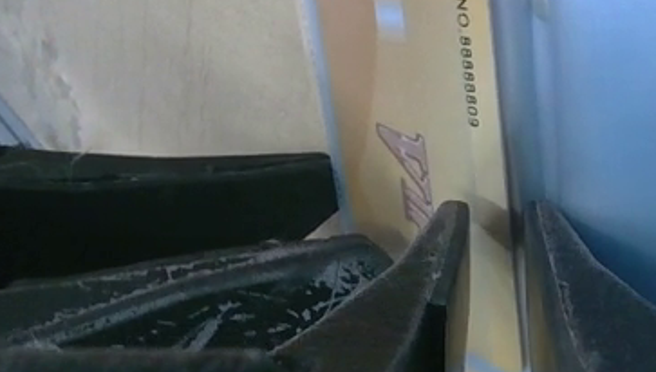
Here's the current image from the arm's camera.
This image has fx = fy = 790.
1. In this picture, how far from the camera is the spot at pixel (x=465, y=248) in cm? Leave out the unit.
12.7
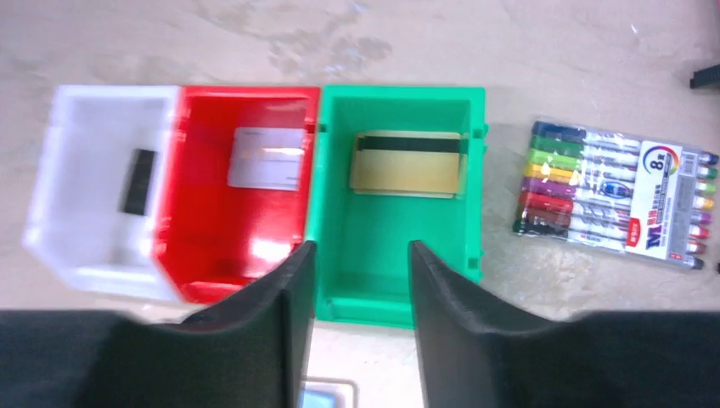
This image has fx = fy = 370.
2. In this picture, how far from the camera is the spot at pixel (x=565, y=281) in cm? Leave out the unit.
30.1
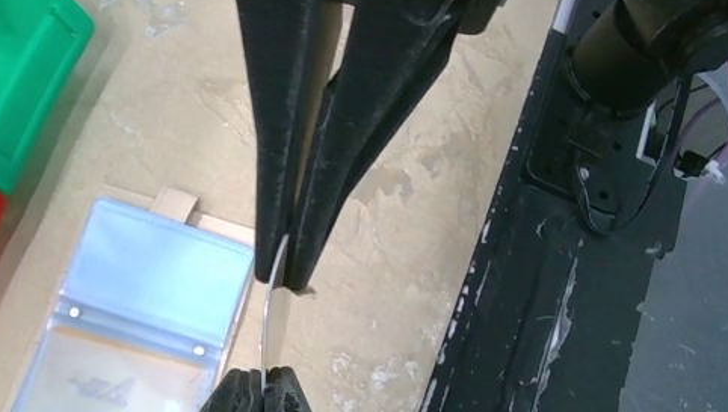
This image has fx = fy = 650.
3. In this picture, how far from the camera is the spot at pixel (x=195, y=113) in cm? Leave out the unit.
41.0
